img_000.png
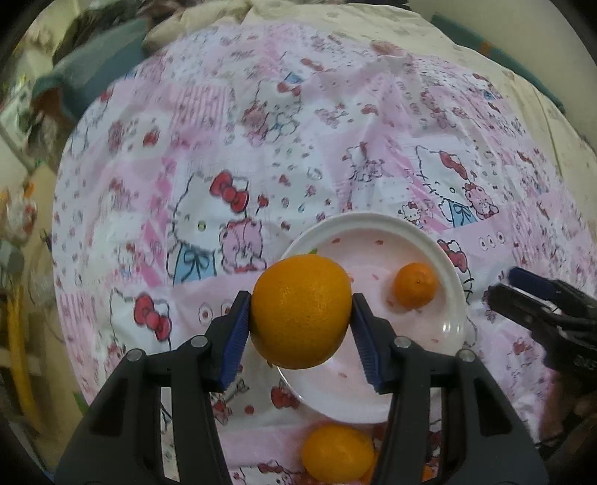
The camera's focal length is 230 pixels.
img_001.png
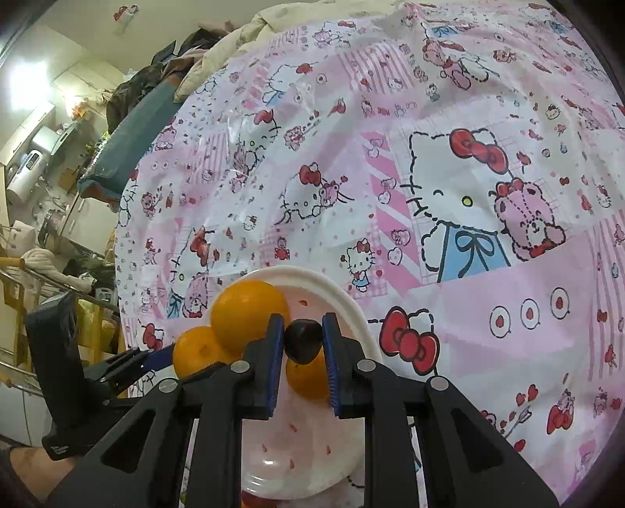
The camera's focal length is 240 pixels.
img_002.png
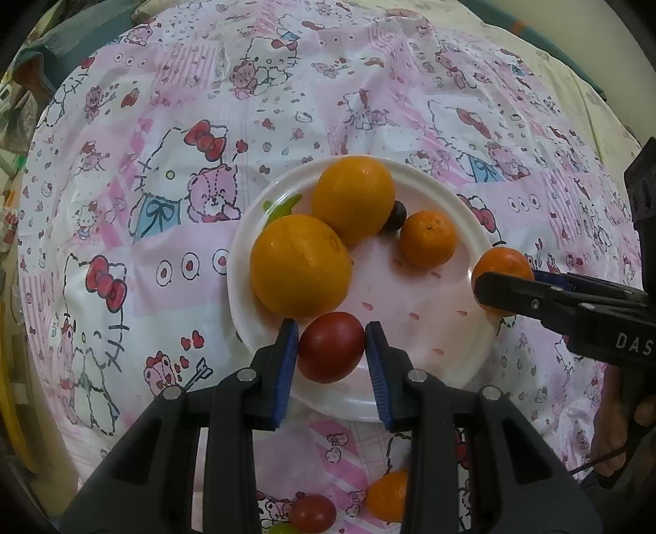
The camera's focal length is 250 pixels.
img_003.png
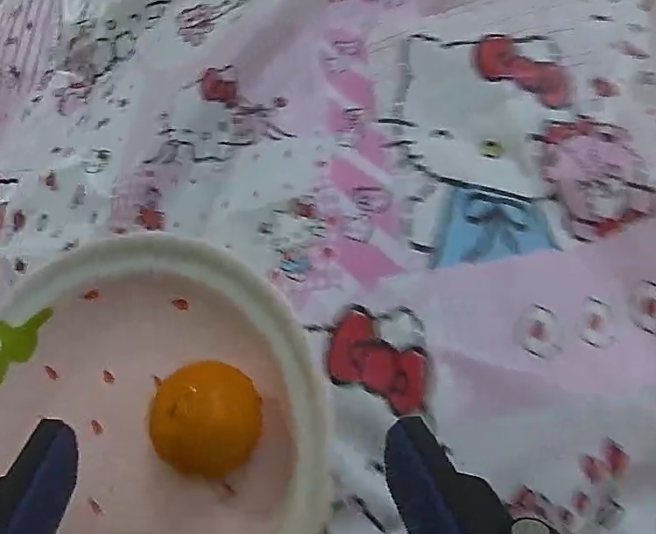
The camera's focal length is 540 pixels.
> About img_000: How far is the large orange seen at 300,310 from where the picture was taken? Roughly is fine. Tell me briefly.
Depth: 10 cm.
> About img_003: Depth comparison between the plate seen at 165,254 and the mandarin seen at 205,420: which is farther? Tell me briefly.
Farther: the plate
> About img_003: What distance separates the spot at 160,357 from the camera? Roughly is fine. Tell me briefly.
23 cm or so.
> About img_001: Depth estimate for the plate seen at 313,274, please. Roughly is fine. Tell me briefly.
Somewhere near 18 cm.
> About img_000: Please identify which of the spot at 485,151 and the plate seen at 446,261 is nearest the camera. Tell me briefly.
The plate seen at 446,261, by the look of it.
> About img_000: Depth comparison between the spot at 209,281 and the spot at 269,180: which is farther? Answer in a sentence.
The spot at 269,180 is the more distant one.
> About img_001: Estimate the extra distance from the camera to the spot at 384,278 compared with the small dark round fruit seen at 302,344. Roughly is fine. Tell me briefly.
5 cm.
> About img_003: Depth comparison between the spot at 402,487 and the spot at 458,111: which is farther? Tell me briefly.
The spot at 458,111, I'd say.
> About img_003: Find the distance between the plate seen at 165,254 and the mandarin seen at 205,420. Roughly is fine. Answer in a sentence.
It comes to 8 cm.
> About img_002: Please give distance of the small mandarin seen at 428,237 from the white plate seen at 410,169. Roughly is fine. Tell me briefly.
About 7 cm.
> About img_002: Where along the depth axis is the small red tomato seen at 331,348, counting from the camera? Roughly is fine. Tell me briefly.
Close to 11 cm.
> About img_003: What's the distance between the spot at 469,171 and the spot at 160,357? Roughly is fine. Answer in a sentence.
That's roughly 16 cm.
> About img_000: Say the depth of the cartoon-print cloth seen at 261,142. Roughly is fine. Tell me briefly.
Maybe 29 cm.
